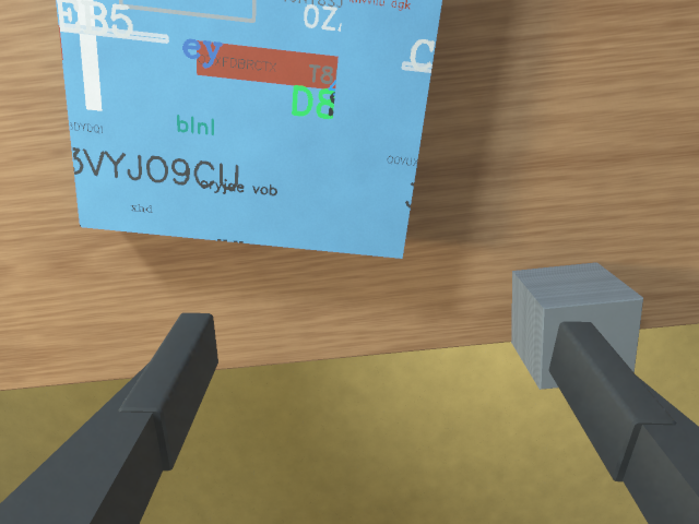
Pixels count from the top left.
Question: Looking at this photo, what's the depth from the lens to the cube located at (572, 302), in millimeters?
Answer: 220 millimeters.

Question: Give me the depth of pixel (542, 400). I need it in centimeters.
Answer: 118.3 centimeters.

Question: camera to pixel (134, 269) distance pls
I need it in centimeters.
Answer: 26.1 centimeters.

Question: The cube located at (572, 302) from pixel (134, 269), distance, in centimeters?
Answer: 22.4 centimeters.

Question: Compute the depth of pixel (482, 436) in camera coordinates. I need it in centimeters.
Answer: 122.3 centimeters.

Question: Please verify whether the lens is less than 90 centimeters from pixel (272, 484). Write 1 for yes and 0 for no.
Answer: 0

